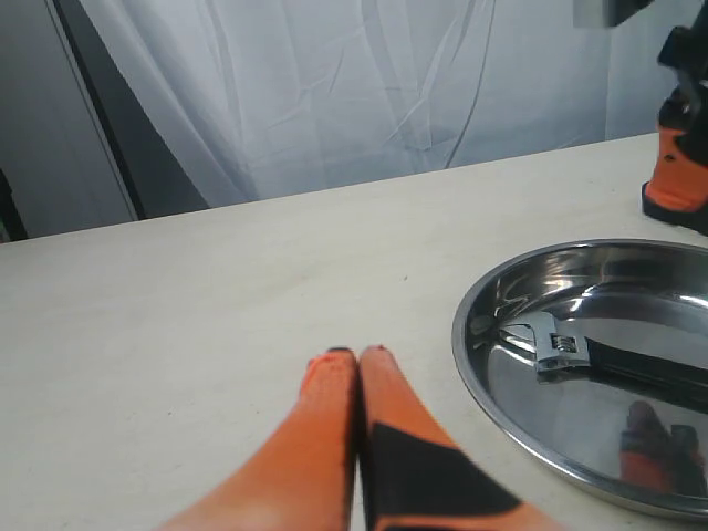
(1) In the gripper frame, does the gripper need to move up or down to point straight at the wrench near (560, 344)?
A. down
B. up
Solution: A
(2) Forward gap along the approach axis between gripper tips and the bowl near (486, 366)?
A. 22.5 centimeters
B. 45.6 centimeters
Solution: A
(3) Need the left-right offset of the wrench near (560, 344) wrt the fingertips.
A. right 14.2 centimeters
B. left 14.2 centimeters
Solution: A
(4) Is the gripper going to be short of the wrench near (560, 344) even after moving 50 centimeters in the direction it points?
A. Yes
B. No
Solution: B
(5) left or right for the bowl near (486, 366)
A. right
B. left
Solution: A
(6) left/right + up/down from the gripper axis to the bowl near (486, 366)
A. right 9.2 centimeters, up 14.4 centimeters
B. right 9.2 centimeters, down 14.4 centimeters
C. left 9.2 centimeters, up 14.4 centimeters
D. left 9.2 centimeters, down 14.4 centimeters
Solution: B
